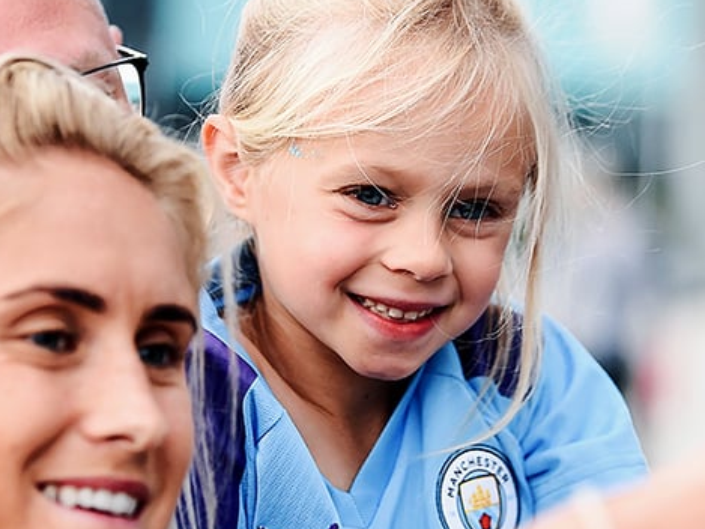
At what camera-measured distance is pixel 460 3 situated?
278 cm

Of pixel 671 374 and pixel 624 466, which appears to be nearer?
pixel 624 466

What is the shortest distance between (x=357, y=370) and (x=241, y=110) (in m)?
0.45

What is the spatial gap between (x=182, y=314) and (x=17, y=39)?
94 centimetres

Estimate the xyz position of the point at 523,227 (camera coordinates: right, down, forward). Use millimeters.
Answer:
(242, -52, 2779)

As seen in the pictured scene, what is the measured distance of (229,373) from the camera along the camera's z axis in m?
2.37

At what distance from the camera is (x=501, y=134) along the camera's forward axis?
2.66m

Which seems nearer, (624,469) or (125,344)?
(125,344)

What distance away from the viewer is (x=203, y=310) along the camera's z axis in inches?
98.1

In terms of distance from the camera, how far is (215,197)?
2167mm

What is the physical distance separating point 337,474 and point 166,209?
0.75m

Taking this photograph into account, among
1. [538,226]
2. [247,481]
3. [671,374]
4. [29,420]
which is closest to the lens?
[29,420]

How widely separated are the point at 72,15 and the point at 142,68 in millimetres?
127

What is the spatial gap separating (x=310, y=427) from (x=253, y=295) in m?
0.25

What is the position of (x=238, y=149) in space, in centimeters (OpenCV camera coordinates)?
(-16, -16, 278)

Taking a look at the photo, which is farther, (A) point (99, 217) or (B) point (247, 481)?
(B) point (247, 481)

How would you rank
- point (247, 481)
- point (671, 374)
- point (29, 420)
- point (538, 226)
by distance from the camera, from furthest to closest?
point (671, 374) > point (538, 226) > point (247, 481) > point (29, 420)

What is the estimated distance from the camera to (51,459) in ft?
5.44

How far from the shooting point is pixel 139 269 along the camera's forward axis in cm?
174

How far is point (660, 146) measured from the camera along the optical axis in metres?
12.6

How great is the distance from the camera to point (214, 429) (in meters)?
2.31

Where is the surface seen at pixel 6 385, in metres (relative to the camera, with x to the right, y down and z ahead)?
(-0.29, 0.10, 1.64)

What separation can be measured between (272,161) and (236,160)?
11 centimetres
